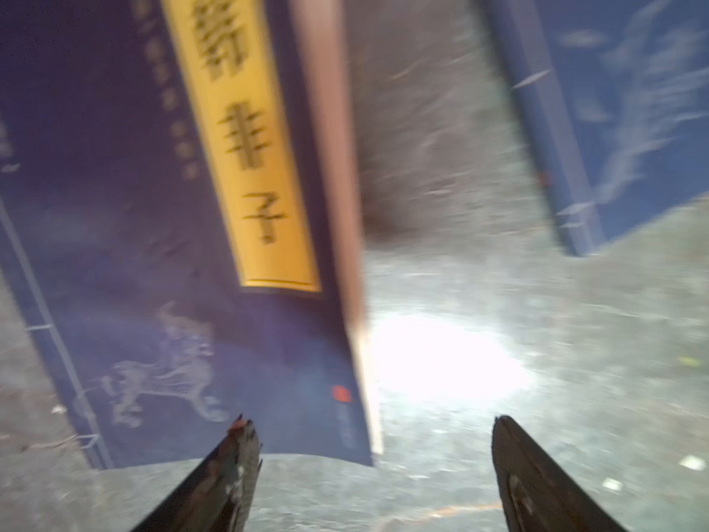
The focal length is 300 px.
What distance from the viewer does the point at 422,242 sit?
5.14 inches

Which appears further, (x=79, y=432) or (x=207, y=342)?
(x=79, y=432)

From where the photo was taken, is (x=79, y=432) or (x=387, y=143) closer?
(x=387, y=143)

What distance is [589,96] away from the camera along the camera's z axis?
4.01 inches

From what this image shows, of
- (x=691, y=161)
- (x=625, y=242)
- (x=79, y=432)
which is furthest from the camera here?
(x=79, y=432)

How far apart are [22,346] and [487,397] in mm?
225

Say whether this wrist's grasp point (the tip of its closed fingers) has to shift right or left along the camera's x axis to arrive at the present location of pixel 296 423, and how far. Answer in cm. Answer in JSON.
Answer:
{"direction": "left", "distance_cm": 3.1}

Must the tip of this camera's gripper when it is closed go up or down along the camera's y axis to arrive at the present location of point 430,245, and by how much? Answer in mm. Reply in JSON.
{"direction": "up", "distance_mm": 58}

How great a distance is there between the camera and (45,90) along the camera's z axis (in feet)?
0.35

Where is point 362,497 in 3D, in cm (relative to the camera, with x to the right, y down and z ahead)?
(0.5, 12.6, 17.5)

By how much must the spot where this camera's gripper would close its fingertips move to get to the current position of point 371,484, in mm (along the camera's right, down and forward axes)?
(3, 68, 77)

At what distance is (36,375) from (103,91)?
0.13 meters

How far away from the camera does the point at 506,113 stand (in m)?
0.11

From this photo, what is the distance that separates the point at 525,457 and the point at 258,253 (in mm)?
96

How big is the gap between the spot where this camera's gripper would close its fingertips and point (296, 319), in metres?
0.04

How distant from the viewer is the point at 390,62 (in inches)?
4.37

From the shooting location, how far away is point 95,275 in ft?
0.42

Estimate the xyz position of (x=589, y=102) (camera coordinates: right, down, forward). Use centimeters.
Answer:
(8.6, -5.6, 10.2)

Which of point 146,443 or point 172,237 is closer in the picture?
point 172,237

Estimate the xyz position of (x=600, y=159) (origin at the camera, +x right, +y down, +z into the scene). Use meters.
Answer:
(0.095, -0.038, 0.108)

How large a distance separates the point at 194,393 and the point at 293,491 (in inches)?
3.35

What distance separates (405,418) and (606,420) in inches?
4.46

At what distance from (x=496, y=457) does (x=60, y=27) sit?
0.18m

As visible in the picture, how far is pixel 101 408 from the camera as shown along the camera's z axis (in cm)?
14.6

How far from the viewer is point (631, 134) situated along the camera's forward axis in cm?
10.4

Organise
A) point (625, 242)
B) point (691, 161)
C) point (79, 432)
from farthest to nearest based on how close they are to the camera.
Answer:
point (79, 432)
point (625, 242)
point (691, 161)

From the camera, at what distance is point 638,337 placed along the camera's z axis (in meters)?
0.14
